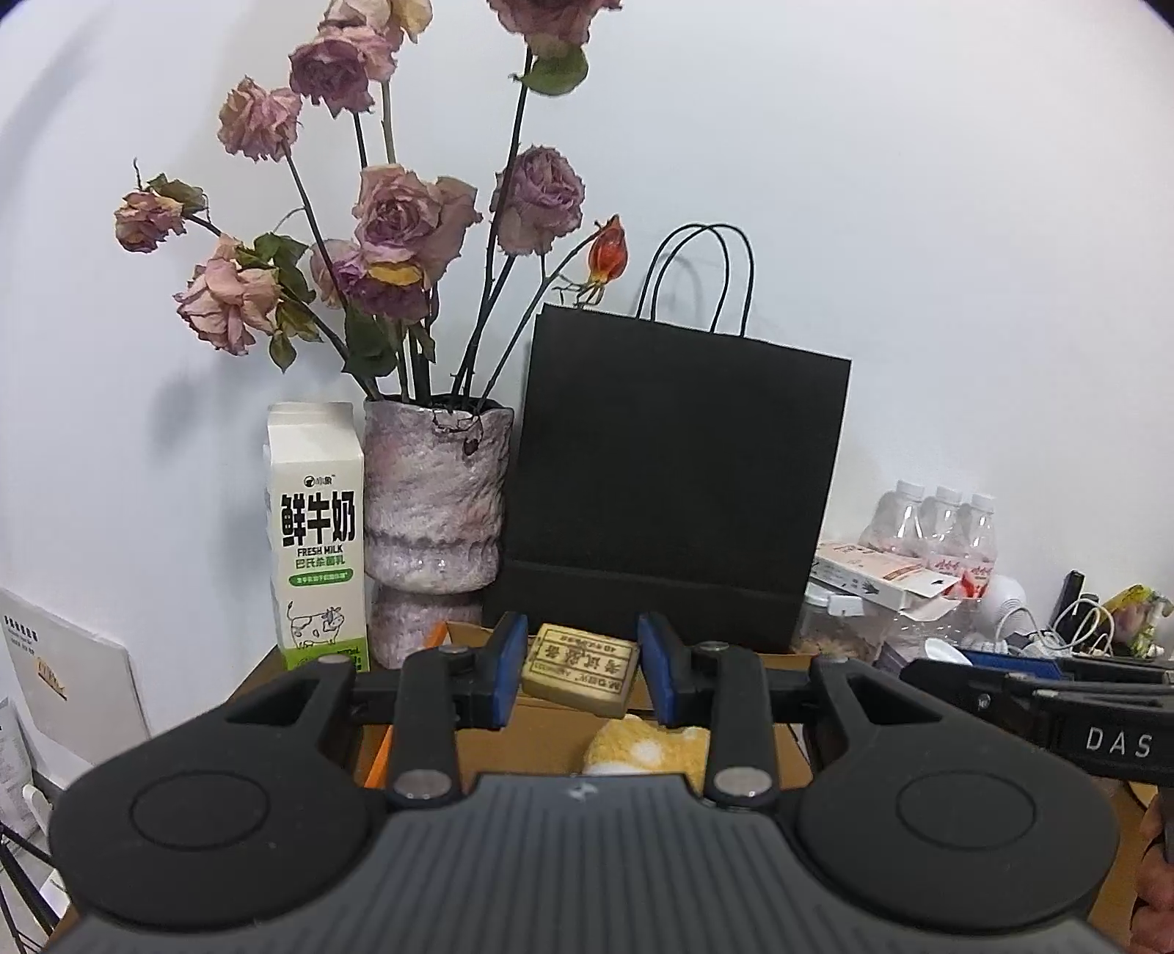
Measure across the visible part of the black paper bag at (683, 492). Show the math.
Physical size: about 25.3 cm
Edge pixels: (511, 461), (822, 518)
Apparent size = sqrt((822 - 511)^2 + (518 - 461)^2) = 316 px
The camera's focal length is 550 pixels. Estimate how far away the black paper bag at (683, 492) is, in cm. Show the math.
Distance = focal length * physical size / apparent size = 550 * 25.3 / 316 = 44.0 cm
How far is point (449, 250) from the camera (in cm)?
30.5
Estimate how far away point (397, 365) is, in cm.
38.9
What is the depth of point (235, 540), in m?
0.534
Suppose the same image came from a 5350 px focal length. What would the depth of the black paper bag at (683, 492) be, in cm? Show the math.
Distance = focal length * physical size / apparent size = 5350 * 25.3 / 316 = 428.3 cm
